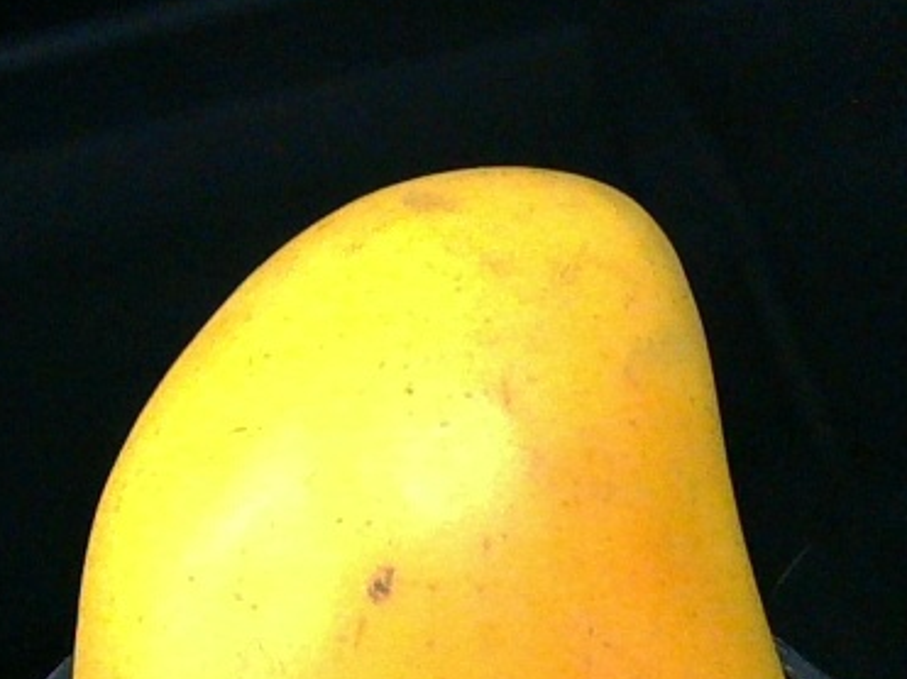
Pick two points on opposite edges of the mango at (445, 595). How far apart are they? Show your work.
Physical size ≈ 5.5 cm
Edge pixels: (81, 595), (759, 595)
Size in pixels = 759 - 81 = 678 px
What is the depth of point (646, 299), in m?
0.081
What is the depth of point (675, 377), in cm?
7.9
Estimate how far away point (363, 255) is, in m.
0.080
